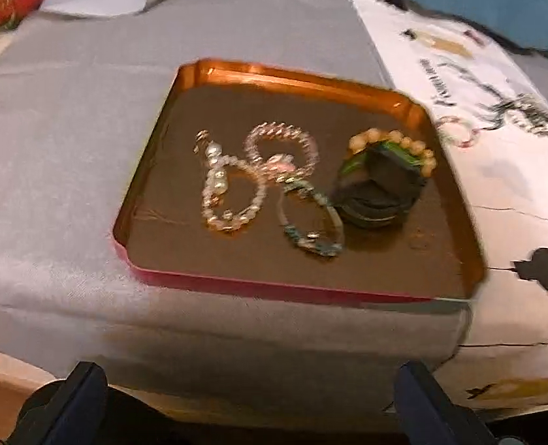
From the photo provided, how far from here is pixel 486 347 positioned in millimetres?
258

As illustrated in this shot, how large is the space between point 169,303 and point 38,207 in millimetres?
128

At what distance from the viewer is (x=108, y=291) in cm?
23.2

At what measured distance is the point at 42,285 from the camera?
0.229 m

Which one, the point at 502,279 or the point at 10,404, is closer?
the point at 502,279

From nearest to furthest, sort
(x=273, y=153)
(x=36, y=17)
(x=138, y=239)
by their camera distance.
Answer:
(x=138, y=239) → (x=273, y=153) → (x=36, y=17)

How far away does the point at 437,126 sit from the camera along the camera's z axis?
0.396m

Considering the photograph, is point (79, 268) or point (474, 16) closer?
point (79, 268)

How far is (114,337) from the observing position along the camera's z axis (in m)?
0.258

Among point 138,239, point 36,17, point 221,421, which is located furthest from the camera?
point 221,421

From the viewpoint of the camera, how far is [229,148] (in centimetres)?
32.3

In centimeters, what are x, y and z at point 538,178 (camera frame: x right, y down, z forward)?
(29.3, -5.4, 37.5)

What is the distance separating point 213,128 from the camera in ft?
1.112

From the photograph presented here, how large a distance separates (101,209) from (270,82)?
221mm

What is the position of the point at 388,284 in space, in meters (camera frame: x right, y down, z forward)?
(0.077, 0.040, 0.259)

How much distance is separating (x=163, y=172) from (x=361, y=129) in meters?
0.187

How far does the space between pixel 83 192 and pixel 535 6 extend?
0.811 m

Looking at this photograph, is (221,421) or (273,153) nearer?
(273,153)

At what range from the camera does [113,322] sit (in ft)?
0.798

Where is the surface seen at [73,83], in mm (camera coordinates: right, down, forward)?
(-208, -151, 370)

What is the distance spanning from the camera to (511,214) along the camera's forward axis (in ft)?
1.067

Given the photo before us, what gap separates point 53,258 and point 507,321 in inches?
12.57

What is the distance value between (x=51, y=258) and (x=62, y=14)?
1.520 feet
